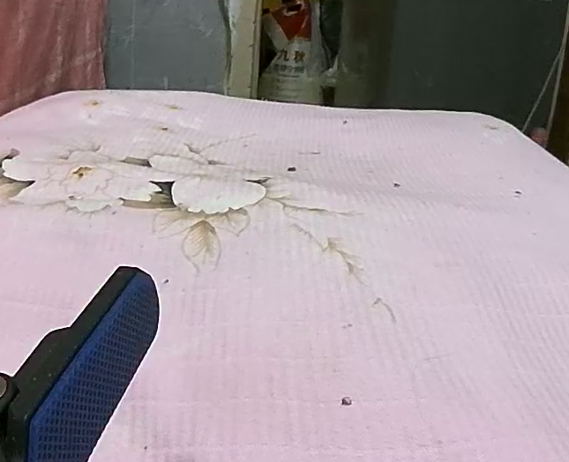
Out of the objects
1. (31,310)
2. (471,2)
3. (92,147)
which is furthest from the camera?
(471,2)

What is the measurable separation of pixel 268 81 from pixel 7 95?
1.378m

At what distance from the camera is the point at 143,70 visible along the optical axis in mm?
850

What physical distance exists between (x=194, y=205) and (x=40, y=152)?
0.129 metres

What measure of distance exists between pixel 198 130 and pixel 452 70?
3.353 ft

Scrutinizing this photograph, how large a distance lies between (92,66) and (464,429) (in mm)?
695

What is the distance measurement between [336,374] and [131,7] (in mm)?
784

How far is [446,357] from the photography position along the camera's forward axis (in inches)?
7.34

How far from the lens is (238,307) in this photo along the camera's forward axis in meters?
0.208

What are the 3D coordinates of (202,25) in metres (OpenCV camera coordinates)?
(-0.141, -0.326, 0.827)

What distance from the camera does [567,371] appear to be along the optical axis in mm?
178

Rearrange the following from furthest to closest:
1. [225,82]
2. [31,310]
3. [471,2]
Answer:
[471,2] > [225,82] > [31,310]

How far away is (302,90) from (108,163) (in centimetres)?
154.8

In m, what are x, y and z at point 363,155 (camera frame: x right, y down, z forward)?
(0.056, -0.053, 0.380)

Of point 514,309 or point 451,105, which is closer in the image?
point 514,309

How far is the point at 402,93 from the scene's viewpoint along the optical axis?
4.180ft

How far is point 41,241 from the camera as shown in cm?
24.1

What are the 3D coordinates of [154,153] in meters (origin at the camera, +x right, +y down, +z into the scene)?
(-0.089, -0.050, 0.361)

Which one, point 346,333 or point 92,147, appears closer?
point 346,333

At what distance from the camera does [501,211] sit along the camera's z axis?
0.289m

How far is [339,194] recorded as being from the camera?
0.969ft

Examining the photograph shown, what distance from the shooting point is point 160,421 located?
0.162 metres

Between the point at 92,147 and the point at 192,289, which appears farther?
the point at 92,147
